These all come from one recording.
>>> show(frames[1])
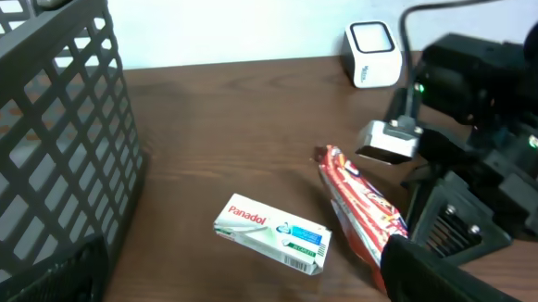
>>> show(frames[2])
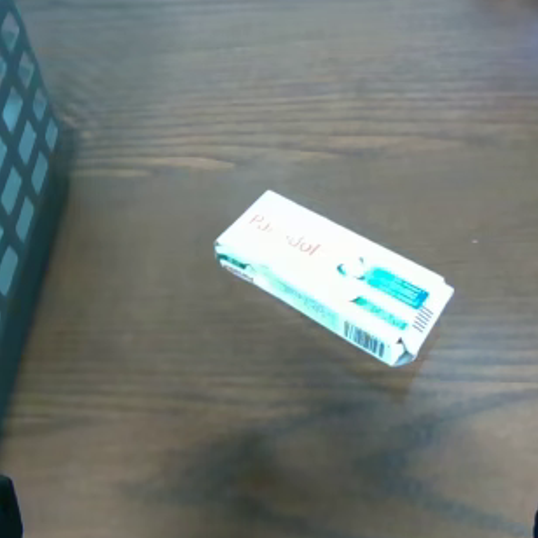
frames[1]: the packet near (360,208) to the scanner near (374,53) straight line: 388 mm.
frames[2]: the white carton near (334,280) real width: 55 mm.
